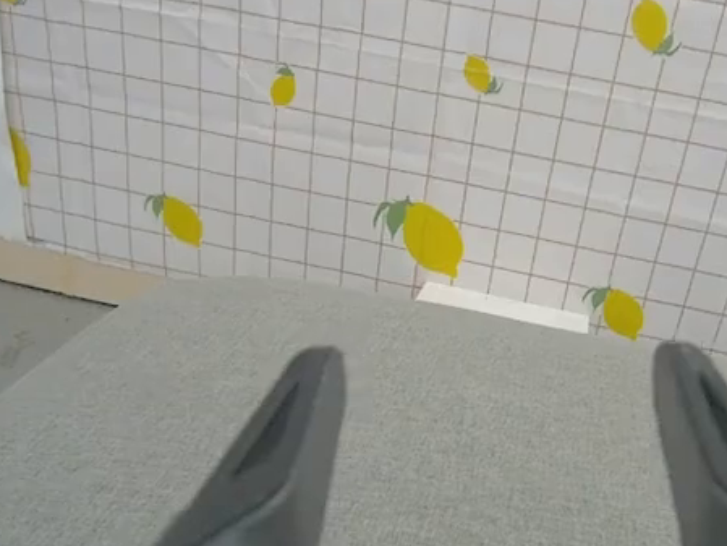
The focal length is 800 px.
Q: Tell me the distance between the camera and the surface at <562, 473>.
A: about 33.9cm
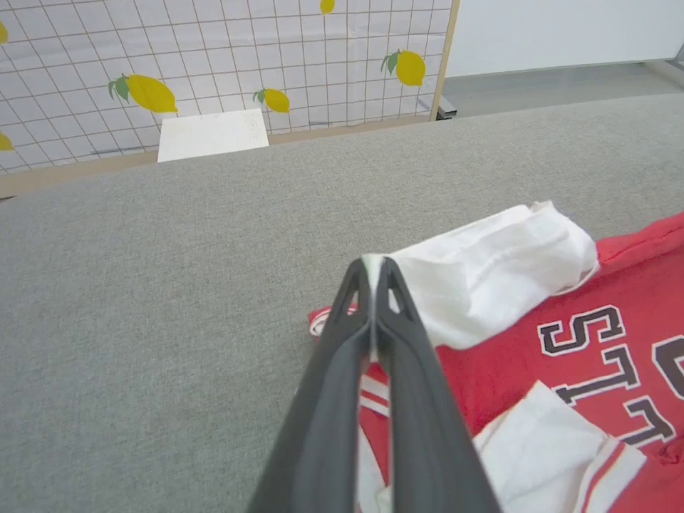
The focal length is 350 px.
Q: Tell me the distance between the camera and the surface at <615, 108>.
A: about 44.7cm
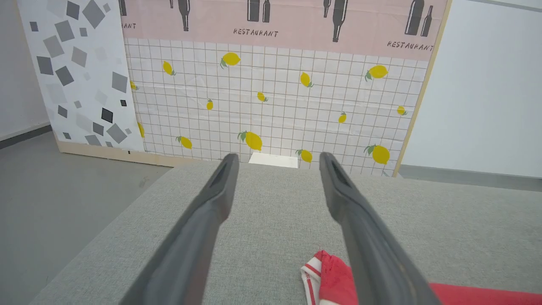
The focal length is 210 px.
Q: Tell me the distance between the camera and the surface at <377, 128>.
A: about 89.7cm
